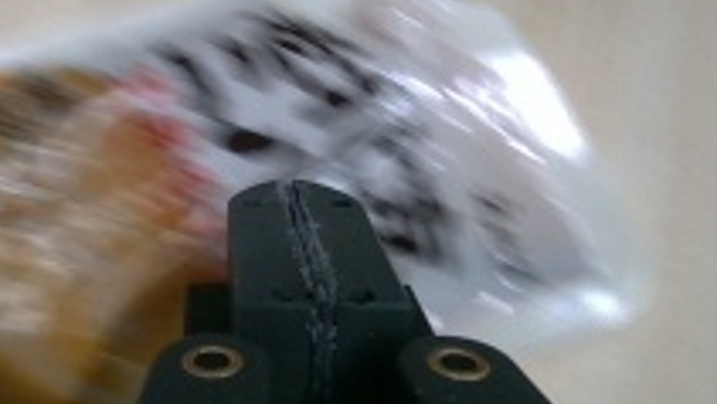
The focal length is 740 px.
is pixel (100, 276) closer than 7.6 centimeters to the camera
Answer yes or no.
no
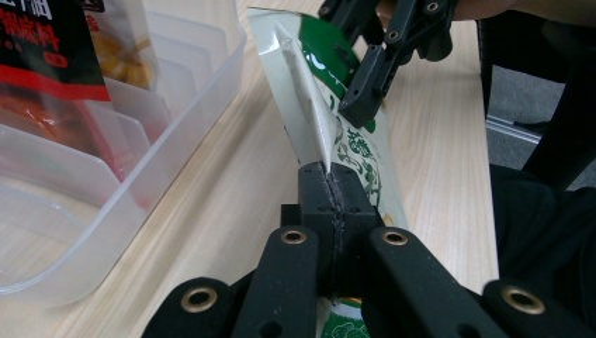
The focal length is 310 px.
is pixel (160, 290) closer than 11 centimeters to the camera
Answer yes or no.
no
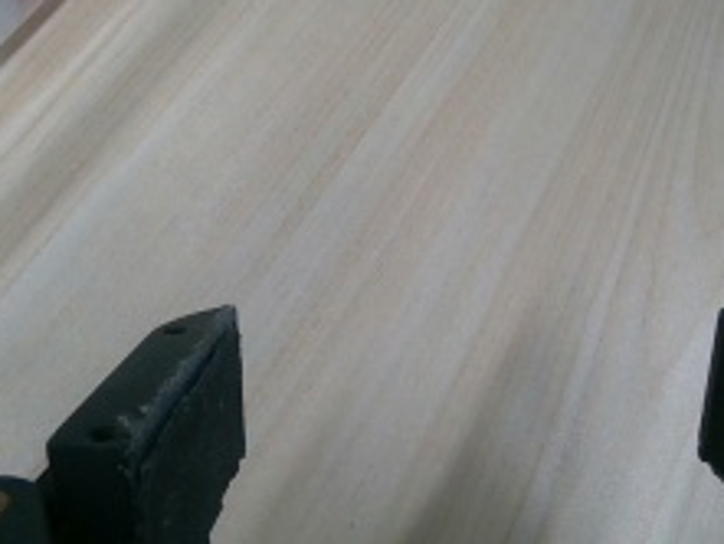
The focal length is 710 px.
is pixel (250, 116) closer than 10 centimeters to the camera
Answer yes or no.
no
